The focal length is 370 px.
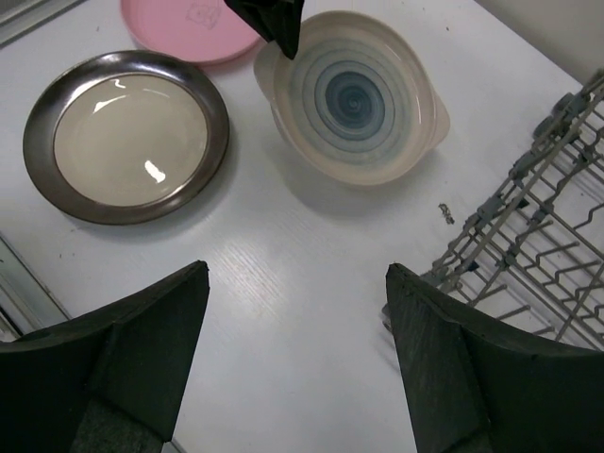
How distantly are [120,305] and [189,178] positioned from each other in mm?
337

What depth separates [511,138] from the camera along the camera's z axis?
49.7 cm

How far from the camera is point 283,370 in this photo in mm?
383

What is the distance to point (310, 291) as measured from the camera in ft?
1.35

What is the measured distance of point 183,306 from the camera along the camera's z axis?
12.1cm

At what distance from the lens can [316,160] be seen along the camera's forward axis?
0.37 meters

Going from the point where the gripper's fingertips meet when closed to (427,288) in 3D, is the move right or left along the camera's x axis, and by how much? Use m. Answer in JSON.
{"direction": "right", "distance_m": 0.041}

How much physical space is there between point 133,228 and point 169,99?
165mm

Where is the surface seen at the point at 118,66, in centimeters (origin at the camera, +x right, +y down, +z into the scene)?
(-23.3, -19.1, 44.6)

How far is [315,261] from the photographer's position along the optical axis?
0.42m

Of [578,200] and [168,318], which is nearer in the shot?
[168,318]

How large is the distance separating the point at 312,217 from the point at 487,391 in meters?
0.38

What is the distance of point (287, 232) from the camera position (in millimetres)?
429

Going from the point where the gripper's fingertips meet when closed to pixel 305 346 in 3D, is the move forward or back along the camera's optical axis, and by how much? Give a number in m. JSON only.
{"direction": "forward", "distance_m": 0.243}

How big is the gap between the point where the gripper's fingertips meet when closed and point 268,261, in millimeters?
271

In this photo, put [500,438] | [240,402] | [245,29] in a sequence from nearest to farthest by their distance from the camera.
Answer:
[500,438], [240,402], [245,29]

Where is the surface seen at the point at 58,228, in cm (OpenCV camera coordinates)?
(-27.9, 0.6, 40.5)

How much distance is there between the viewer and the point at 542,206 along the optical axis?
42.6 centimetres

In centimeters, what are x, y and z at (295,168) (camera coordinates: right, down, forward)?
(-1.8, -6.8, 45.4)

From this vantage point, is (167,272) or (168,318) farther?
(167,272)

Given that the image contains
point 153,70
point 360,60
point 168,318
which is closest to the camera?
point 168,318

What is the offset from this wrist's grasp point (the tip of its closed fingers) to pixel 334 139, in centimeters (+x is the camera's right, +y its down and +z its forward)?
(3.1, -10.6, 23.3)

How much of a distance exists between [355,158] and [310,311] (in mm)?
172

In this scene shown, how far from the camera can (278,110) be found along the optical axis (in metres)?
0.35

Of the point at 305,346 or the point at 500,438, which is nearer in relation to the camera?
the point at 500,438

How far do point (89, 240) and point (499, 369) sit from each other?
44.1 cm

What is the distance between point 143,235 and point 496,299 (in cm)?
40.7
